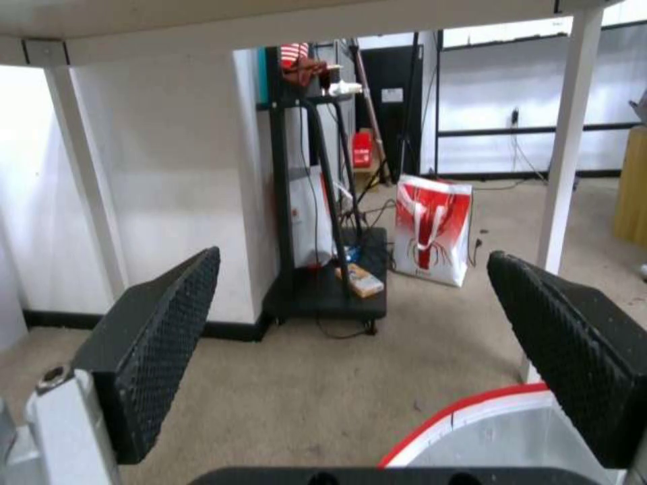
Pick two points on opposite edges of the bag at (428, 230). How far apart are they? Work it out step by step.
Physical size ~ 26.9 cm
Opposite edges: (396, 228), (468, 233)
Size in pixels = sqrt((468 - 396)**2 + (233 - 228)**2) = 72 px
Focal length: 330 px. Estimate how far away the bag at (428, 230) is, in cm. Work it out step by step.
Depth = focal length * physical size / size in pixels = 330 * 26.9 / 72 = 123.3 cm
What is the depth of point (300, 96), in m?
0.966
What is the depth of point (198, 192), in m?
0.943
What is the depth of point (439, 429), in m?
0.357
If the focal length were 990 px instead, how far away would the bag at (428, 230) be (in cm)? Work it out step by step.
Depth = focal length * physical size / size in pixels = 990 * 26.9 / 72 = 369.9 cm
